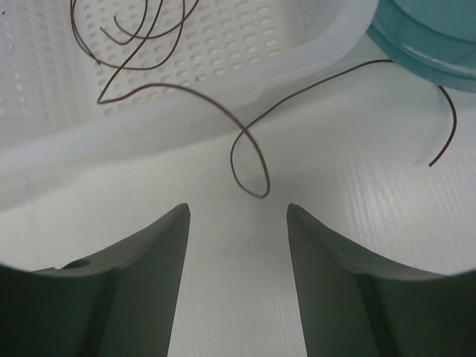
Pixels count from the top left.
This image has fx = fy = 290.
(1) Euclidean distance, fingertips → the teal bin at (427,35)? Report lengths in centimeters.
Solution: 12.6 centimeters
